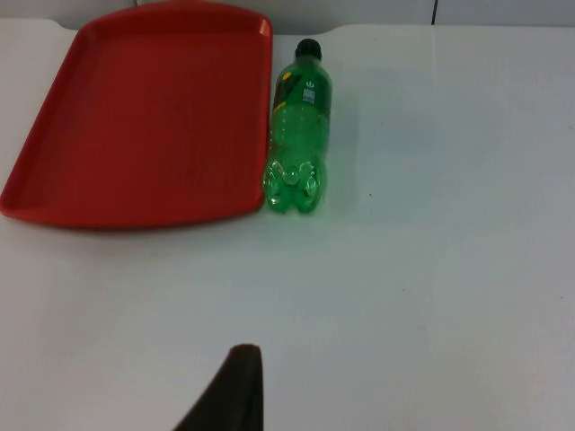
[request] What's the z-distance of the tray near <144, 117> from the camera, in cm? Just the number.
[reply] 62.0
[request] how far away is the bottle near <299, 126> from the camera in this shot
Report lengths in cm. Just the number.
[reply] 51.3
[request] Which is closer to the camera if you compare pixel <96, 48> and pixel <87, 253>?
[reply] pixel <87, 253>
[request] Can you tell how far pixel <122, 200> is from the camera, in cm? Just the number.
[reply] 53.8
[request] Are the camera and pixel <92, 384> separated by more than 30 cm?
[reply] Yep.
